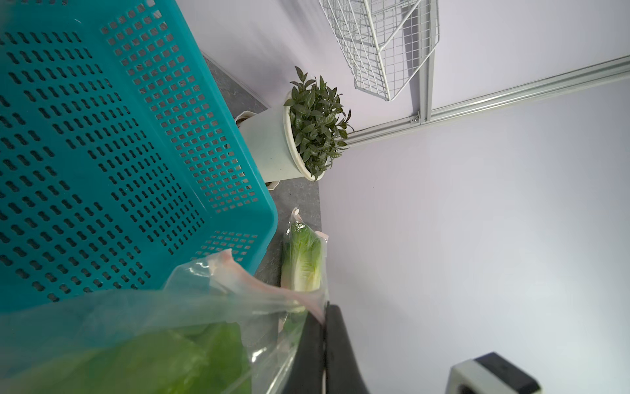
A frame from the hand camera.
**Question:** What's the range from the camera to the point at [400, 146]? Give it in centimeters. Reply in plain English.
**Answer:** Looks like 77.1 cm.

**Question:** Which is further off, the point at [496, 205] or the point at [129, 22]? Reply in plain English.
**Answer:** The point at [496, 205] lies farther out.

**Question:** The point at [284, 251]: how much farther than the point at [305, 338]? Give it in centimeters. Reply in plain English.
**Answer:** Depth difference is 45.1 cm.

